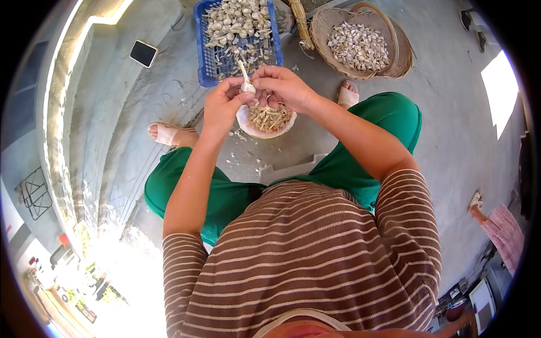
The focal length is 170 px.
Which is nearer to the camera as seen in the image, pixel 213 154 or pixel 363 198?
pixel 213 154

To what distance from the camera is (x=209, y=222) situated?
0.41m

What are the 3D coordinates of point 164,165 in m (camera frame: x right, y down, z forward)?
(-0.265, -0.029, 0.396)

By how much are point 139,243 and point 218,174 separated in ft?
6.29

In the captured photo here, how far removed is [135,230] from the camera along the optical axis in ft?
4.82

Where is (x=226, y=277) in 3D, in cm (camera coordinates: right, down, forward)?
(-5.5, 13.9, 20.5)

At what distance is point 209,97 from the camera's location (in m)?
0.27

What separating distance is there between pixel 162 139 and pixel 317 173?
623 millimetres

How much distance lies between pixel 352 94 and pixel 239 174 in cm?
68.2

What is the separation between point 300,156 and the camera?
2.819 ft

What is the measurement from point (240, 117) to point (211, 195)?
310 mm

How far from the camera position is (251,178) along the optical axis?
0.91 metres

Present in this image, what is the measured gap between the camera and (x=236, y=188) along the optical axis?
49.3 cm

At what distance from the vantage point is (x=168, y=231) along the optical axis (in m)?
0.31

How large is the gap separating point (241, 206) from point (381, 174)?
0.37 m

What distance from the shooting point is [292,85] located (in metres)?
0.27

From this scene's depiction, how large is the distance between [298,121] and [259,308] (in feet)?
2.55

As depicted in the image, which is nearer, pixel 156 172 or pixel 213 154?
pixel 213 154

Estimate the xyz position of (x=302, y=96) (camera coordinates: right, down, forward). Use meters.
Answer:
(0.061, -0.137, 0.272)

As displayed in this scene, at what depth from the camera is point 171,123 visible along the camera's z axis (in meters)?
0.69
